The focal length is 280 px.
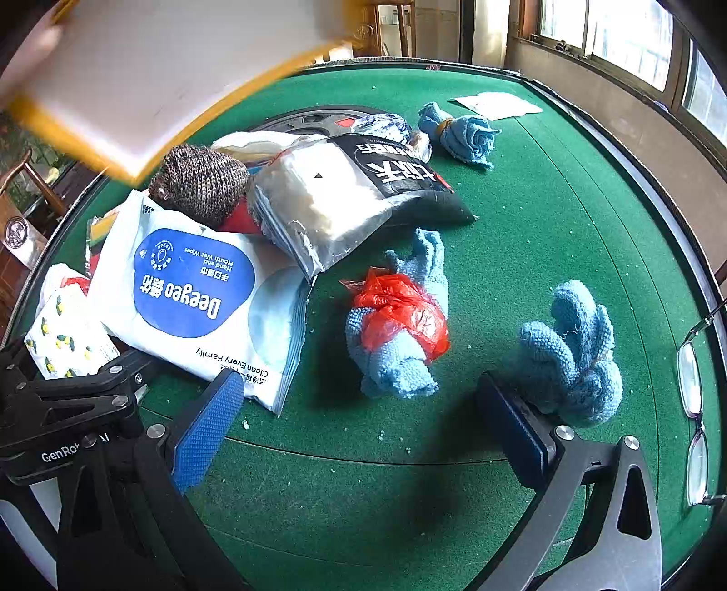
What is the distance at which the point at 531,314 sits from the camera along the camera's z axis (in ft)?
0.46

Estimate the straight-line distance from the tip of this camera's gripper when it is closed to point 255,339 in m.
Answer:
0.06

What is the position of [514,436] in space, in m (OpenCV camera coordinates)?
(0.055, 0.049, 0.079)

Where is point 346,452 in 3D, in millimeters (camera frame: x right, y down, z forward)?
(-6, 69, 112)

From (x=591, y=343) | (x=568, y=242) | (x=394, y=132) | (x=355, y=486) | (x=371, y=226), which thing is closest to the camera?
(x=591, y=343)

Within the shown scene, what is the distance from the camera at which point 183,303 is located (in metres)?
0.13

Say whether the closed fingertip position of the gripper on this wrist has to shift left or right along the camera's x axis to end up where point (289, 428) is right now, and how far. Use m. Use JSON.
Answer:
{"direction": "left", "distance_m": 0.034}

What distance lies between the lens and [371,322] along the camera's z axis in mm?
116

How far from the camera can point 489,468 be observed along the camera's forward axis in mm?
101

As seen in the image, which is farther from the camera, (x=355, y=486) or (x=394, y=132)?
(x=394, y=132)

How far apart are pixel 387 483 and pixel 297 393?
6.0 cm

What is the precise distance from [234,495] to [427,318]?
0.13 m

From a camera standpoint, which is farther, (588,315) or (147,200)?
(147,200)

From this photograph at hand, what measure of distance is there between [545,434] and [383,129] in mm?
231

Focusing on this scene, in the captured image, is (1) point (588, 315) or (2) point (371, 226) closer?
(1) point (588, 315)

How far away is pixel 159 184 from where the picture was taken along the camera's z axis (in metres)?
0.15

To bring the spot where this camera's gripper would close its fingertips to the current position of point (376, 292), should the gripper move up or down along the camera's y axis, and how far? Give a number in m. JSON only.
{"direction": "up", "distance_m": 0.039}

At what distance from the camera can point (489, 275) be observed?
0.16 m

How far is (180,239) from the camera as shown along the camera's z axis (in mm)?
142

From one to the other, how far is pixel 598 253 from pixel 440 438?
7.34 inches

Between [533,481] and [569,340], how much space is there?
56 millimetres

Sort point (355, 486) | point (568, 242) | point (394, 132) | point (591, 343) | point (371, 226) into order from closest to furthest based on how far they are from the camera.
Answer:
point (591, 343) → point (355, 486) → point (371, 226) → point (568, 242) → point (394, 132)

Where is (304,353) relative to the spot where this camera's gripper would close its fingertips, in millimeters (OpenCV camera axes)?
(-29, -8, 11)

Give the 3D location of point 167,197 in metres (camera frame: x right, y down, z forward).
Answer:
(-0.132, -0.069, 0.151)

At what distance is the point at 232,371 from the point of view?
0.11 meters

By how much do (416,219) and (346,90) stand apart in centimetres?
35.6

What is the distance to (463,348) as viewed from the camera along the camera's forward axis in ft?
0.44
